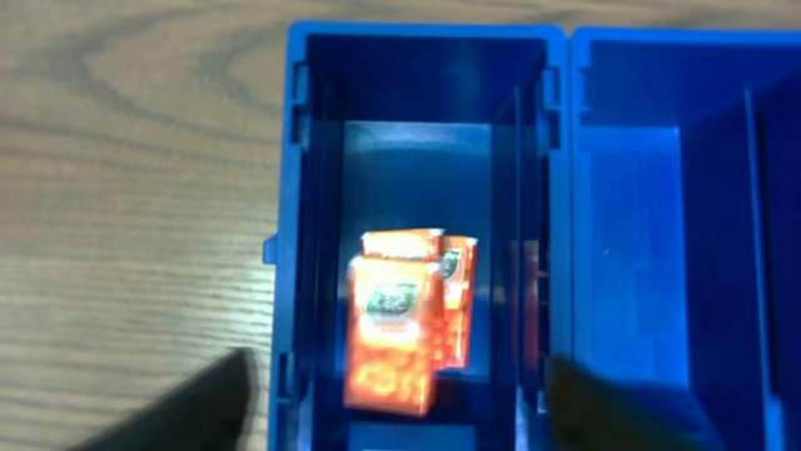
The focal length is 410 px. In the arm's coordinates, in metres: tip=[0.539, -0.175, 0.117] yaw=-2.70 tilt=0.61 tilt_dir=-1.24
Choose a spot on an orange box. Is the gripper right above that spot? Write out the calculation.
Orange box: at (396, 286)
Going straight down, the gripper lands at: (389, 334)
Error right in the picture ≈ 0.002 m
Error up in the picture ≈ 0.021 m
Picture right, in the arm's axes = (cos(yaw), sin(yaw)) = (cos(-2.70), sin(-2.70)) = (-0.904, -0.427)
Picture up, in the arm's axes = (-sin(yaw), cos(yaw)) = (0.427, -0.904)
Move = error right · picture right + error up · picture up = 0.002 · (-0.904, -0.427) + 0.021 · (0.427, -0.904) = (0.007, -0.020) m
New position = tip + move = (0.539, -0.175) + (0.007, -0.020) = (0.546, -0.195) m
Distance to move = √(0.007² + (-0.020)²) = 0.021 m
Lined up (within 0.02 m)? 0.021 ≥ 0.02, so no
